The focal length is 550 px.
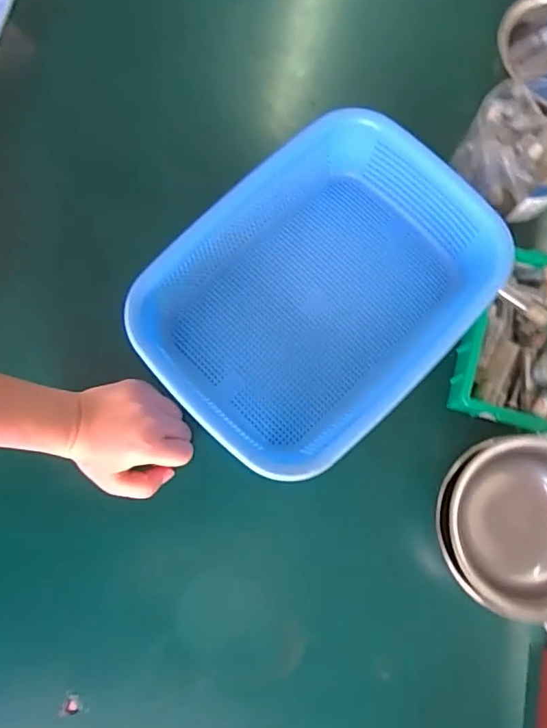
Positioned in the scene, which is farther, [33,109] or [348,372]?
[33,109]

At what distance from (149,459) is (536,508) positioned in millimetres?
302

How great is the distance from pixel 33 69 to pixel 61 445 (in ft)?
1.252

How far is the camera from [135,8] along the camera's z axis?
0.587 m

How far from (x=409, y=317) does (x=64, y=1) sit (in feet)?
1.559

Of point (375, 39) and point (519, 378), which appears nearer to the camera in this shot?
point (519, 378)

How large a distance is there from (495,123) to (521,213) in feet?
0.260

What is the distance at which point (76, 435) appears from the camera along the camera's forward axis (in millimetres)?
434

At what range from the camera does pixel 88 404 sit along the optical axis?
444mm

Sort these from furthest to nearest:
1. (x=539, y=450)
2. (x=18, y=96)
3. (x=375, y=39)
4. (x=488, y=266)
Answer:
1. (x=375, y=39)
2. (x=18, y=96)
3. (x=488, y=266)
4. (x=539, y=450)

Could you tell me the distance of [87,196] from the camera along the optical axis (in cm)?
60.4

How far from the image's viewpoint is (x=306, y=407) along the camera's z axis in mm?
488

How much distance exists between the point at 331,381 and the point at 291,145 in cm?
20.7

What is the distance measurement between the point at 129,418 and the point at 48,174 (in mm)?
320

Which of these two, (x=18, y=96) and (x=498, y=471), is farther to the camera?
(x=18, y=96)

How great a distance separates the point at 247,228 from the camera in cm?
48.1

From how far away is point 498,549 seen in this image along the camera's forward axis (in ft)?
1.397

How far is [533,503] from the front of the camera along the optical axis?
423mm

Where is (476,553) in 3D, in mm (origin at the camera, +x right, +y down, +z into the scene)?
(159, 149, 430)

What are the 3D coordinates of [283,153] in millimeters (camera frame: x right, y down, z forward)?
(8, -178, 461)

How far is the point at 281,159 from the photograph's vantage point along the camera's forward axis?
463mm

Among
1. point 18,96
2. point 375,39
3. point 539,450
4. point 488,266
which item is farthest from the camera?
point 375,39

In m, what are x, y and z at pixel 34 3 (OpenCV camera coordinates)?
(-0.239, -0.361, 0.547)
